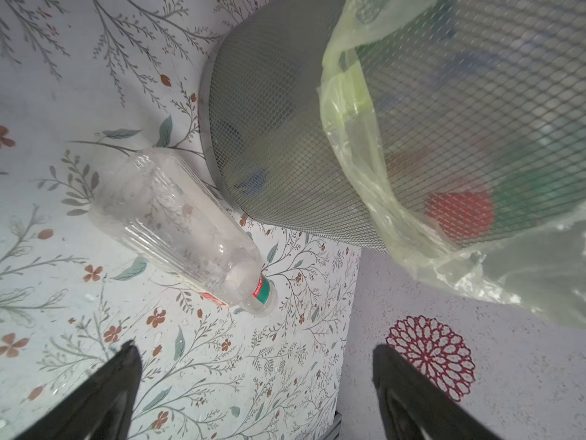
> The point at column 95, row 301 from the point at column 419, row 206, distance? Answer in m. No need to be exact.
0.22 m
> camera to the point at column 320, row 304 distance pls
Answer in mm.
496 mm
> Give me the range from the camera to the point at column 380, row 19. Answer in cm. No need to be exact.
10 cm
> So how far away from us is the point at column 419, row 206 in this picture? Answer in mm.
133 mm
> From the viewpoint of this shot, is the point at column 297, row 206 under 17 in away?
Yes
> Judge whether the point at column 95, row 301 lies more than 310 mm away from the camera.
No
